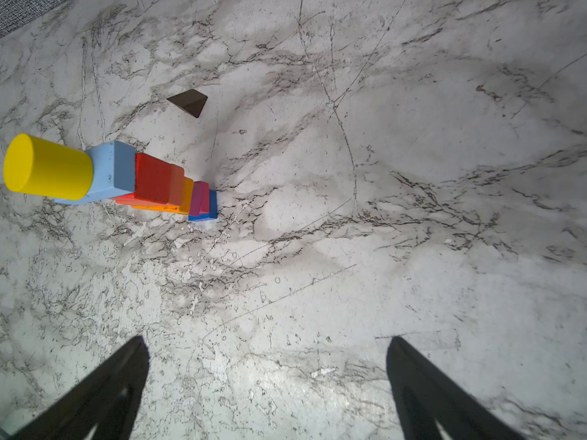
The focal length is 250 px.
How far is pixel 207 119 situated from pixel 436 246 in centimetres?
26.3

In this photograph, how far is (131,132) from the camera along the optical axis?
32.1cm

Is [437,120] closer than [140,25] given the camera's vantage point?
Yes

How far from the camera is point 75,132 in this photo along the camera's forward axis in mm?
361

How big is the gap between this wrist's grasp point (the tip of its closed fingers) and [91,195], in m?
0.14

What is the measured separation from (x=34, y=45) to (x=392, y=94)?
0.67m

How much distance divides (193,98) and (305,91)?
134 millimetres

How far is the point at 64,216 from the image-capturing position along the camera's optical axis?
35.4 centimetres

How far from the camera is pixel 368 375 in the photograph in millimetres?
214

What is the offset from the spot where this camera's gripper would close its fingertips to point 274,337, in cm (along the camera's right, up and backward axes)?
(-0.9, -5.8, -14.4)

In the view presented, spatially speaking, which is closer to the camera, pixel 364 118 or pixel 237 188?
pixel 364 118

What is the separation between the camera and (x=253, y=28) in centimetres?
27.2

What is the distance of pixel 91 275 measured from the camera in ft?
1.07

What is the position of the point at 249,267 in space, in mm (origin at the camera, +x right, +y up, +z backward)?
(-47, -45, -252)

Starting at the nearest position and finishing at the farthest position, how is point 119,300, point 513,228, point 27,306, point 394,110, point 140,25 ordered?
point 513,228 < point 394,110 < point 119,300 < point 140,25 < point 27,306

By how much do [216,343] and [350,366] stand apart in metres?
0.14

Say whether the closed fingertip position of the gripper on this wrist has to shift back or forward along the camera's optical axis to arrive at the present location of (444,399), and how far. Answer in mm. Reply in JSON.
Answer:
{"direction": "back", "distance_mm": 23}

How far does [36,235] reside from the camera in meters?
0.37

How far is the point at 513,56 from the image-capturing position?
200 millimetres

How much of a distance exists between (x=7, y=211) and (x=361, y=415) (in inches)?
25.54

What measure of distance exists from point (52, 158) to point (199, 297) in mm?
187

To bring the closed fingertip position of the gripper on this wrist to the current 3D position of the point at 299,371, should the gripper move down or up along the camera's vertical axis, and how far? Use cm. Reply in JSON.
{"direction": "down", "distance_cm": 8.2}

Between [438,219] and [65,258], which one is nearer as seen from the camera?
[438,219]

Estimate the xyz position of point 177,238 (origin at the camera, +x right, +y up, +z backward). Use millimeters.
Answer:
(-141, -20, -283)

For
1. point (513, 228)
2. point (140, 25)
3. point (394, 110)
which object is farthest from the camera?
point (140, 25)

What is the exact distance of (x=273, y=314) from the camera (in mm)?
241

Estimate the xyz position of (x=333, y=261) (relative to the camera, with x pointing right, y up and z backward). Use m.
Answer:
(0.034, -0.035, -0.228)
